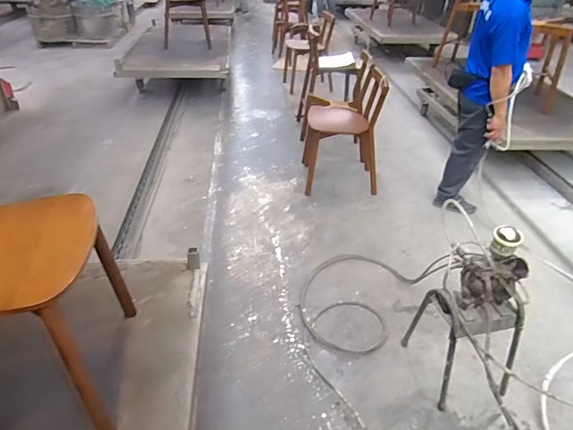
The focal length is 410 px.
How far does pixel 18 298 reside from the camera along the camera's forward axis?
2.805 ft

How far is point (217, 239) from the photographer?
8.385 feet

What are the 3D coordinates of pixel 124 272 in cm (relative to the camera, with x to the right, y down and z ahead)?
(-65.9, 23.4, 168.2)

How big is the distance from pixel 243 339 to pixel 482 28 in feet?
6.99

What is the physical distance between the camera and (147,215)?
2.79m

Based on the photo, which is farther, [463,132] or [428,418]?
[463,132]

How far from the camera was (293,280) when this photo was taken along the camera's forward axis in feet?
7.63

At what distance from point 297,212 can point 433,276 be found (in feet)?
3.62

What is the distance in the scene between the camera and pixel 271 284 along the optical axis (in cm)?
229.5

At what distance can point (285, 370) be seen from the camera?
1836 millimetres

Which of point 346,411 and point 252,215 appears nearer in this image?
point 346,411

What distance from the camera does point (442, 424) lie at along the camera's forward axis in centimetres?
164.9

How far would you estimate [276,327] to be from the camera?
6.670ft

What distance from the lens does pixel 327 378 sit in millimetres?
1778

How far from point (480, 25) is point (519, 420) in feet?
6.67

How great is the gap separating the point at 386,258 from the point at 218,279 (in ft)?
3.46

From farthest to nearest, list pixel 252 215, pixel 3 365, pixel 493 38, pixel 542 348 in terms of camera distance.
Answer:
1. pixel 252 215
2. pixel 493 38
3. pixel 542 348
4. pixel 3 365

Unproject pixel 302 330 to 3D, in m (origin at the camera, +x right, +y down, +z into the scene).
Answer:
(0.080, 0.565, 2.018)

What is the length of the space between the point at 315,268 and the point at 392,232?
58.2cm

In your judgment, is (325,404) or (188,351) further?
(325,404)

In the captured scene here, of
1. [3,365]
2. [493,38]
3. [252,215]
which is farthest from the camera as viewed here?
[252,215]

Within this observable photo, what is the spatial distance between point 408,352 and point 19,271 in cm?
165.5

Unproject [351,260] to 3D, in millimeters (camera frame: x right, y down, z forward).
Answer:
(390, 271, 2488)
